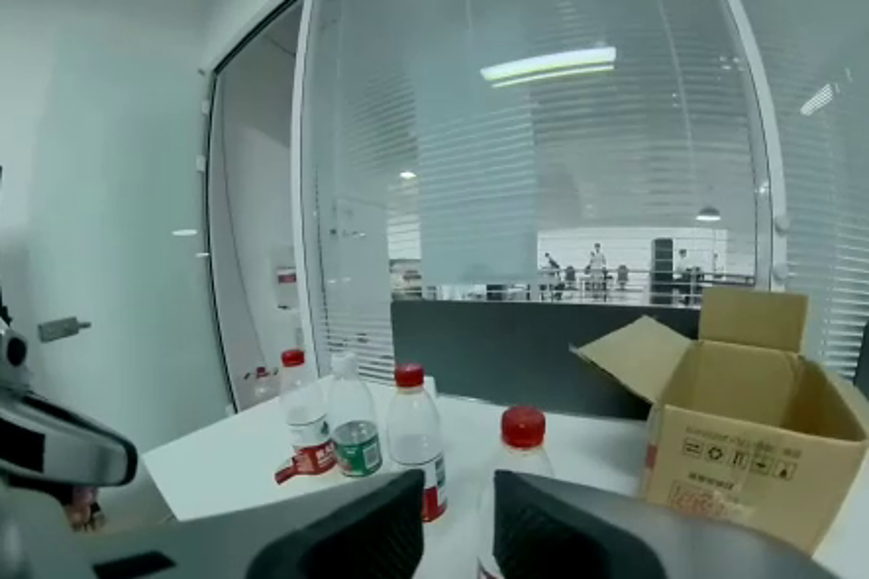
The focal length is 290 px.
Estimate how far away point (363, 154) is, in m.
0.785
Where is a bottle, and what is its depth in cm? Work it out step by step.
Position in the image: (416, 446)
Edge pixels: (388, 446), (441, 440)
Apparent span = sqrt((441 - 388)^2 + (446 - 440)^2) = 53 px
Actual span: about 5.9 cm
Distance from the camera = focal length * actual span / apparent span = 290 * 5.9 / 53 = 32.3 cm
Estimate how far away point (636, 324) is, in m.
0.437
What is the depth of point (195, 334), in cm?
126.9
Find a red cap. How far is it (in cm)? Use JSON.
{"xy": [520, 421], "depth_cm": 19.8}
